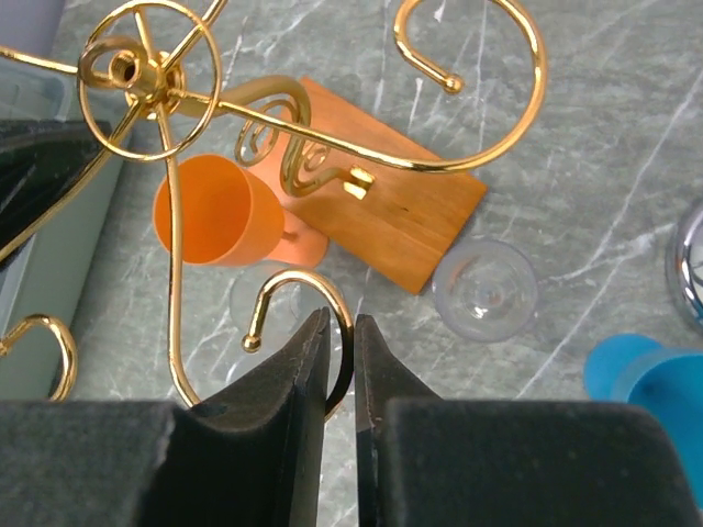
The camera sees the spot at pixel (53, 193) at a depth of 200 millimeters.
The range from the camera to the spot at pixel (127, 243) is 570 millimeters.
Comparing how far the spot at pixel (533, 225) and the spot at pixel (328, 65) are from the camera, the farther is the spot at pixel (328, 65).
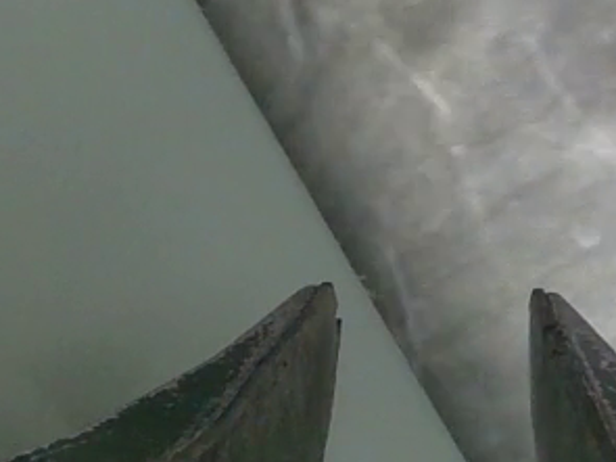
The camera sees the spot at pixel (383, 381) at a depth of 223 millimeters.
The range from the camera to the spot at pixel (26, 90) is 165 millimeters.
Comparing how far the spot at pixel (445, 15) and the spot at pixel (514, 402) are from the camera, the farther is the spot at pixel (514, 402).
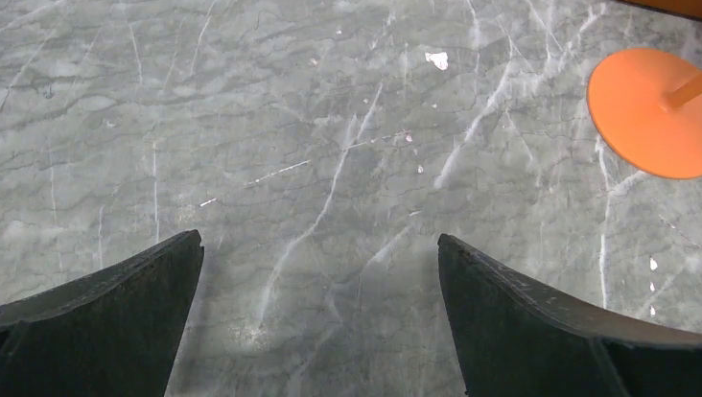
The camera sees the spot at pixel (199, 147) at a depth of 182 millimeters.
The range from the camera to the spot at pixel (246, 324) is 161 millimeters.
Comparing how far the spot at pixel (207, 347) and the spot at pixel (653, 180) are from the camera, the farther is the spot at pixel (653, 180).
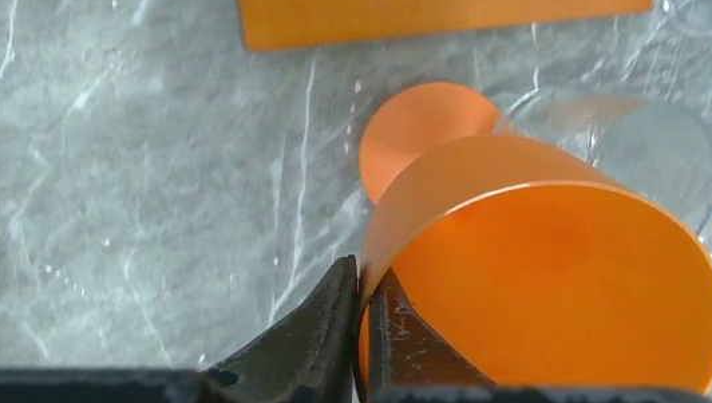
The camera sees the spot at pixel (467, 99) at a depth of 296 millimeters.
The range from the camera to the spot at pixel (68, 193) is 259 millimeters.
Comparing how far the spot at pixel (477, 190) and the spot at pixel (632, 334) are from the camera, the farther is the spot at pixel (632, 334).
